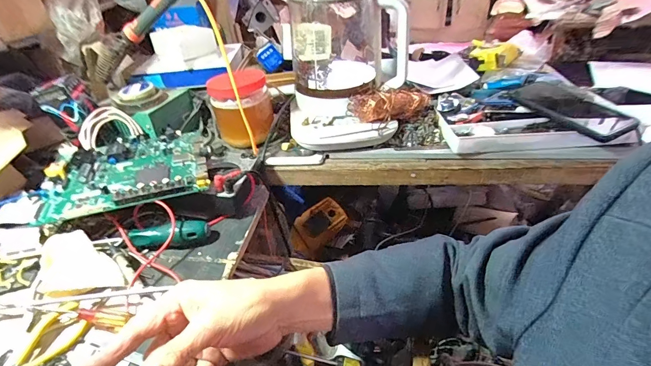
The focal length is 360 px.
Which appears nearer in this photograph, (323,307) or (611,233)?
(611,233)

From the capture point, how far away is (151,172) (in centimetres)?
48.4

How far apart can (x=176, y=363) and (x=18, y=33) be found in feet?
1.895

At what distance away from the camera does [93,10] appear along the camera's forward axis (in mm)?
666

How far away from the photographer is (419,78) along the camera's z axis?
2.082 feet

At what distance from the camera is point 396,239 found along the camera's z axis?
849 mm

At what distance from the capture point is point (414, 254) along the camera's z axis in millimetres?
401

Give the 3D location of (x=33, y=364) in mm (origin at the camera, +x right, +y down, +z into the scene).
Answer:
(-268, 166, 334)

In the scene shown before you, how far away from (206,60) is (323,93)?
31.8 cm

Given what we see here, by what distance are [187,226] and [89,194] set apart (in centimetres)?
12.7

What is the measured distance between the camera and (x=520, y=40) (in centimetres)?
239.9

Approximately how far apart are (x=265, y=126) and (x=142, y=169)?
0.207 metres

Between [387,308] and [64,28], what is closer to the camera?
[387,308]

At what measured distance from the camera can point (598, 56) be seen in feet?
6.647

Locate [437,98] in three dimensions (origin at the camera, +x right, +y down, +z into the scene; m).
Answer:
(0.193, -0.145, 0.628)

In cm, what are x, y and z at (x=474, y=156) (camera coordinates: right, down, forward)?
(21.7, -3.8, 53.1)

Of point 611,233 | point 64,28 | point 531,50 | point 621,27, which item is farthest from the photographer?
point 531,50

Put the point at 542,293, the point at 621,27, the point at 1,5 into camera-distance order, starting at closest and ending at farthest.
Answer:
the point at 542,293, the point at 1,5, the point at 621,27

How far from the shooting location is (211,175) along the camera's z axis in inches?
19.67

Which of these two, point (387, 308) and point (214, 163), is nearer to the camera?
point (387, 308)

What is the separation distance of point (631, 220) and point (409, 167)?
0.342m

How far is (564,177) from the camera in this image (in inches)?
20.21

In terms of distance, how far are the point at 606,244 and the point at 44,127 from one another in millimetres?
753
